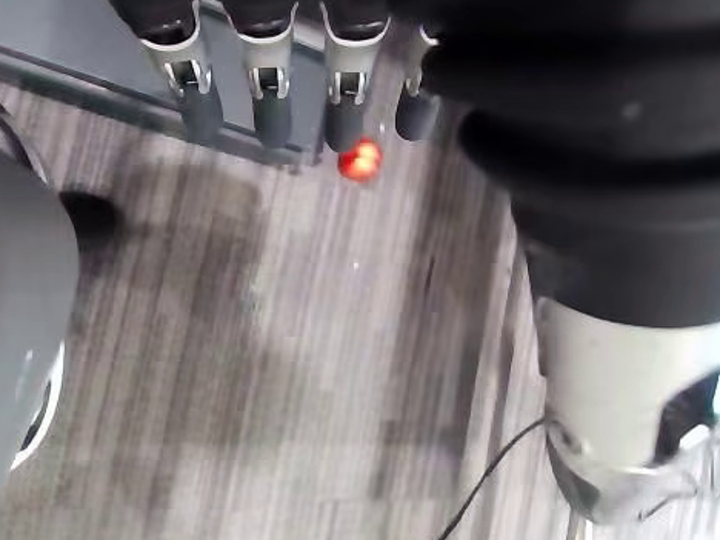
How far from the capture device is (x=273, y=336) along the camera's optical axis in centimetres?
63.9

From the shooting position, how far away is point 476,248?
781 millimetres

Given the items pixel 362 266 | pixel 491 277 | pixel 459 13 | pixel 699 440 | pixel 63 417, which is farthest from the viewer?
pixel 491 277

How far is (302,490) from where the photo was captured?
67.4 centimetres

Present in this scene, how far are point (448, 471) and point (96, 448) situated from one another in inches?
20.75

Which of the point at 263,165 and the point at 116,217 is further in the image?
the point at 263,165

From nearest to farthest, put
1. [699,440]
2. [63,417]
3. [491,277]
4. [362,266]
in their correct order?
[699,440], [63,417], [362,266], [491,277]

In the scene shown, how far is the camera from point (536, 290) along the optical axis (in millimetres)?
104

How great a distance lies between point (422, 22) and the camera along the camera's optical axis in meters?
0.070

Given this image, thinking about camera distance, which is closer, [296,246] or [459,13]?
[459,13]

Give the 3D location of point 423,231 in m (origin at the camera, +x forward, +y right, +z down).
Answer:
(0.734, 0.098, -0.061)

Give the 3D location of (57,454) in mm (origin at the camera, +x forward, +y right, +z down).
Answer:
(531, -352, 215)

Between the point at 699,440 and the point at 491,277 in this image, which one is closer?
the point at 699,440

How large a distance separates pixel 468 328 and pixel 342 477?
30.3 cm

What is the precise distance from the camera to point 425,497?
2.524ft

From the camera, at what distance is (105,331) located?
54.4cm

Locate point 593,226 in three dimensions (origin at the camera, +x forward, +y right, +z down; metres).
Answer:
(0.079, 0.038, -0.007)

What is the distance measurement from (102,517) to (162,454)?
3.72 inches

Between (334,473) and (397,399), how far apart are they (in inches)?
5.57

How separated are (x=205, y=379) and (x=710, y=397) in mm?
579

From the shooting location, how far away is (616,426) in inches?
4.65

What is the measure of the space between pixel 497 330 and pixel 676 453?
714 millimetres

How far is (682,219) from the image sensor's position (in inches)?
2.78
